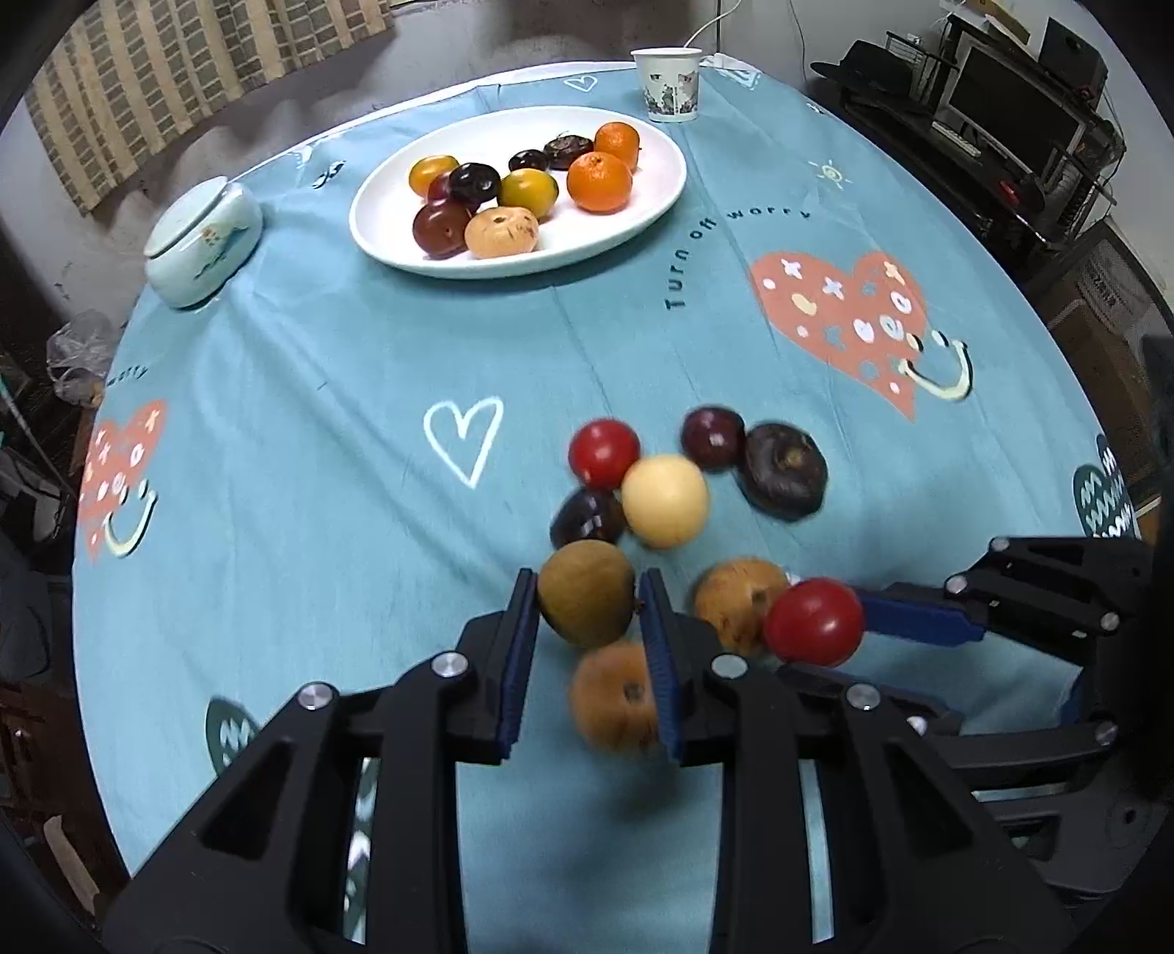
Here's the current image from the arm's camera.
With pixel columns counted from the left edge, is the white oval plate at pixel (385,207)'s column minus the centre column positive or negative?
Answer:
Negative.
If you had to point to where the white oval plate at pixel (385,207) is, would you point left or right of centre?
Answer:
Left.
